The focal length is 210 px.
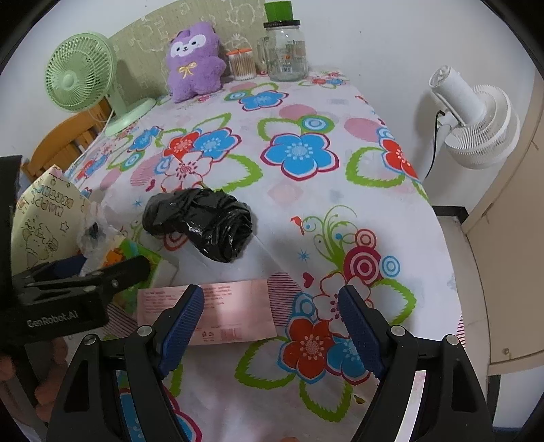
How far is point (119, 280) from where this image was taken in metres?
0.104

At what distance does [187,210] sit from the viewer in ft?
0.452

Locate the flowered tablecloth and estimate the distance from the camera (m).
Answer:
(306, 190), 0.179 m

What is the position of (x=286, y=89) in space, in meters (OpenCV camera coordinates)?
(0.029, -0.268, 0.323)

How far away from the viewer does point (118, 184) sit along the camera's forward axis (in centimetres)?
24.1

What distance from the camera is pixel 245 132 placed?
9.71 inches

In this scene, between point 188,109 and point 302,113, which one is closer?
point 302,113

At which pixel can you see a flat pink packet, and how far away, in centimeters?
[217,312], 12.0 centimeters

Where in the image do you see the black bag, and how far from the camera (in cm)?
(200,221), 13.8 cm

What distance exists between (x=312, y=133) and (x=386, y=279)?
0.601ft

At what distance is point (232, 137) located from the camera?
244 mm

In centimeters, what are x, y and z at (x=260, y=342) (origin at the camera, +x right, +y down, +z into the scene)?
(-0.6, 6.9, 12.0)

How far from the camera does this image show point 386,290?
12.4 centimetres

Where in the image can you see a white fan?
(476,115)

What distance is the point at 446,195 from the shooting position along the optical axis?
0.790 metres

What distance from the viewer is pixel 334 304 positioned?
12.6cm

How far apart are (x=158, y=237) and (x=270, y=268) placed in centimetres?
10.9

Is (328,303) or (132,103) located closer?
(328,303)

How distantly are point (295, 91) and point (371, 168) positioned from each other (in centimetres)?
23.2

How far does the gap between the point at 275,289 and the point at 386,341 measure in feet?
0.276

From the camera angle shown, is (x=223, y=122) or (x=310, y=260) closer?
(x=310, y=260)
